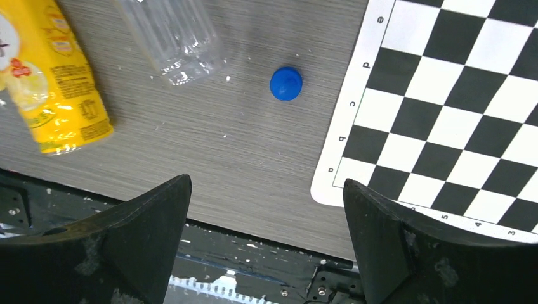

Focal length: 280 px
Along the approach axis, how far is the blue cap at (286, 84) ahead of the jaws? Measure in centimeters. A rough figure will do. 13cm
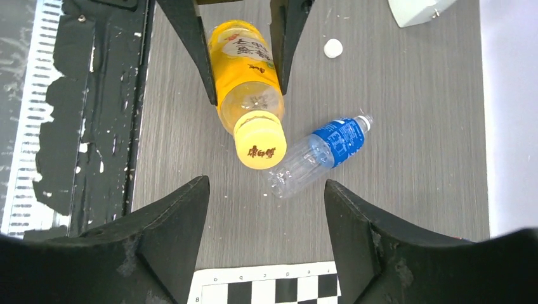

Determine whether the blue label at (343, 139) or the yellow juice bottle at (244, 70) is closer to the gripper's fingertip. the yellow juice bottle
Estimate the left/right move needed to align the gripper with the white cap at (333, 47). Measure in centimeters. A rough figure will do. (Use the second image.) right 11cm
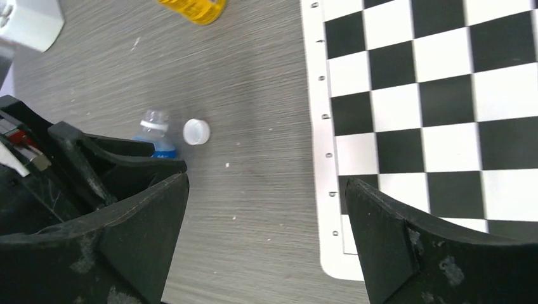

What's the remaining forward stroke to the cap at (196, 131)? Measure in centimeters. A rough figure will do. 15cm
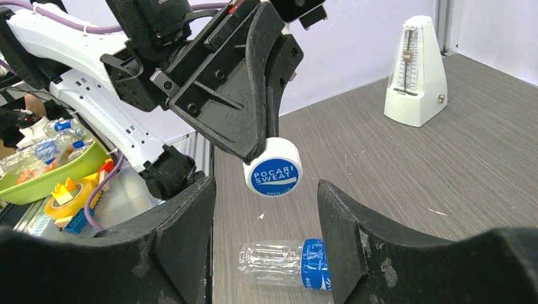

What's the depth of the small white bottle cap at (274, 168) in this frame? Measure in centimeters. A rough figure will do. 14cm
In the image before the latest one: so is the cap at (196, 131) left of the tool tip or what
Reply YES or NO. YES
